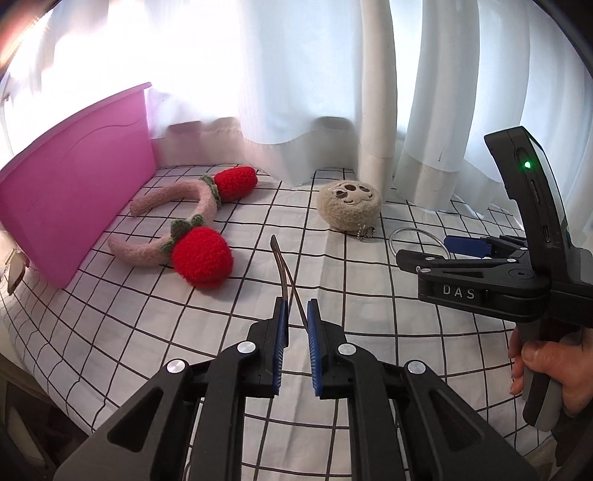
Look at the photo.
sensor-to-surface at [254, 165] distance - 348 mm
the surface at [218, 160] camera depth - 386 mm
the surface at [373, 266] farther than the surface at [390, 335] by - 51 mm
the checked cloth at [111, 318] z-depth - 169 mm
the surface at [409, 231] distance to camera - 261 mm
the surface at [470, 306]/the surface at [403, 157] closer to camera - the surface at [470, 306]
dist the checked cloth at [111, 318] to the surface at [403, 157] - 415 mm
